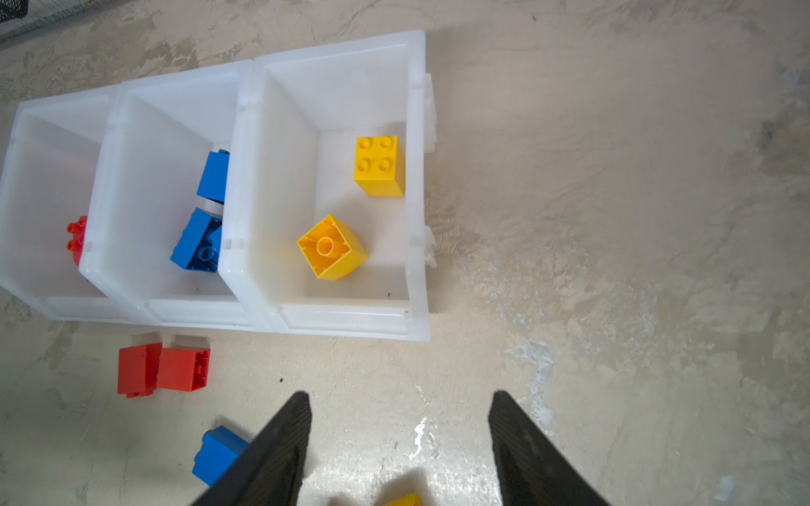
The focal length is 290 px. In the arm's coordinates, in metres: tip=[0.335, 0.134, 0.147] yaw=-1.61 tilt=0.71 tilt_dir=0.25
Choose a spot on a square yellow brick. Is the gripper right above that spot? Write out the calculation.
Square yellow brick: at (378, 152)
Going straight down, the gripper lands at: (437, 355)
Error right in the picture ≈ -0.034 m
Error up in the picture ≈ 0.139 m
Picture right, in the arm's axes = (cos(yaw), sin(yaw)) = (cos(-1.61), sin(-1.61)) = (-0.039, -0.999)
Picture up, in the arm's axes = (-sin(yaw), cos(yaw)) = (0.999, -0.039)
Move = error right × picture right + error up × picture up = -0.034 × (-0.039, -0.999) + 0.139 × (0.999, -0.039) = (0.140, 0.029) m
New position = tip + move = (0.335, 0.134) + (0.140, 0.029) = (0.475, 0.163) m
Length of the move = √(0.140² + 0.029²) = 0.143 m
Lined up (within 0.02 m)? 0.143 ≥ 0.02, so no
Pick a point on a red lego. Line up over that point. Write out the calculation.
Red lego: at (139, 359)
Going straight down, the gripper lands at: (437, 355)
Error right in the picture ≈ -0.272 m
Error up in the picture ≈ -0.008 m
Picture right, in the arm's axes = (cos(yaw), sin(yaw)) = (cos(-1.61), sin(-1.61)) = (-0.039, -0.999)
Picture up, in the arm's axes = (-sin(yaw), cos(yaw)) = (0.999, -0.039)
Move = error right × picture right + error up × picture up = -0.272 × (-0.039, -0.999) + (-0.008) × (0.999, -0.039) = (0.003, 0.272) m
New position = tip + move = (0.335, 0.134) + (0.003, 0.272) = (0.338, 0.406) m
Length of the move = √(0.003² + 0.272²) = 0.272 m
Lined up before the move (within 0.02 m)? 0.272 ≥ 0.02, so no
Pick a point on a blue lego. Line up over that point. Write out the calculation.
Blue lego: at (223, 445)
Going straight down, the gripper lands at: (437, 355)
Error right in the picture ≈ -0.174 m
Error up in the picture ≈ -0.068 m
Picture right, in the arm's axes = (cos(yaw), sin(yaw)) = (cos(-1.61), sin(-1.61)) = (-0.039, -0.999)
Picture up, in the arm's axes = (-sin(yaw), cos(yaw)) = (0.999, -0.039)
Move = error right × picture right + error up × picture up = -0.174 × (-0.039, -0.999) + (-0.068) × (0.999, -0.039) = (-0.061, 0.176) m
New position = tip + move = (0.335, 0.134) + (-0.061, 0.176) = (0.274, 0.310) m
Length of the move = √((-0.061)² + 0.176²) = 0.186 m
Lined up before the move (within 0.02 m)? 0.186 ≥ 0.02, so no
